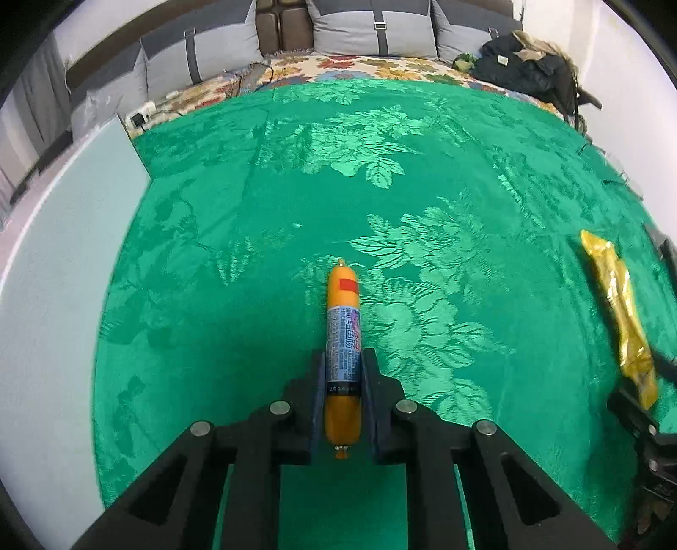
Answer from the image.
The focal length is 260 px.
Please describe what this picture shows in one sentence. A black gripper is positioned around an orange, sausage-shaped packaged item with a printed label on a green, floral-patterned cloth, with a shiny yellow wrapper to the right and grey cushions in the background.
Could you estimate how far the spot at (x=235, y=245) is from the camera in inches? 6.6 inches
